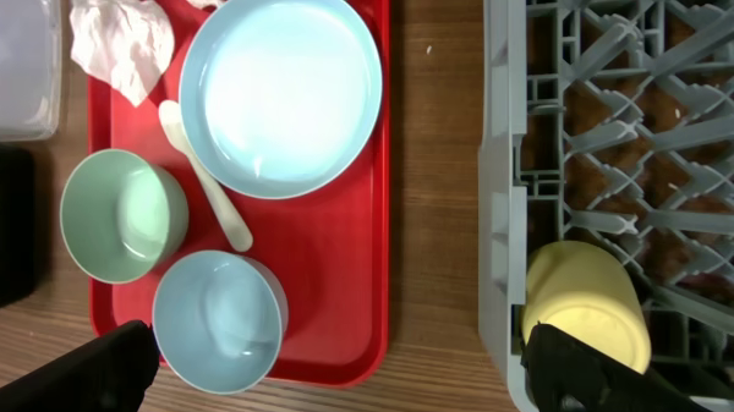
Suppose the yellow cup at pixel (582, 300) stays put and the white tissue at pixel (120, 26) gets nudged toward it. Seen from the camera, does the white tissue at pixel (120, 26) slide left or right?
right
To make the yellow cup at pixel (582, 300) as far from the camera as the white tissue at pixel (120, 26), which way would the yellow cup at pixel (582, 300) need to move, toward the camera or away from the camera?
away from the camera
Does the white tissue at pixel (120, 26) miss out on being the less distant of it and the yellow cup at pixel (582, 300) from the lens?
yes
If the picture were rotated 90 degrees clockwise, would the white tissue at pixel (120, 26) appear below or above the yellow cup at pixel (582, 300)?
above
